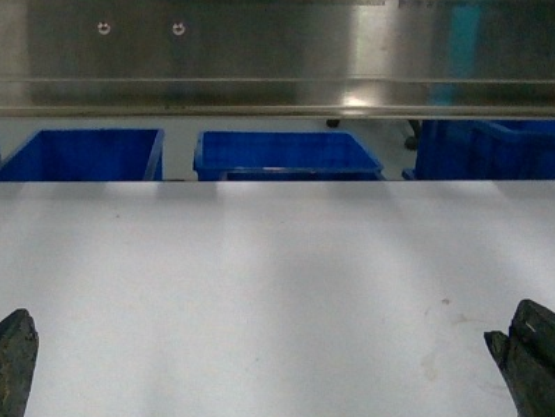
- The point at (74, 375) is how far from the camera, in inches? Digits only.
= 12.9
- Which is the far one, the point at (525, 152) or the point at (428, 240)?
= point at (525, 152)
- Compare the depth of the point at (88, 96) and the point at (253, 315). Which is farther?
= point at (88, 96)
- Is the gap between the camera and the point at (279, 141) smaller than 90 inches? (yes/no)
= yes
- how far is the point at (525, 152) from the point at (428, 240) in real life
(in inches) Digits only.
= 18.1
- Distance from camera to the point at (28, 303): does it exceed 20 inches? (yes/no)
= no
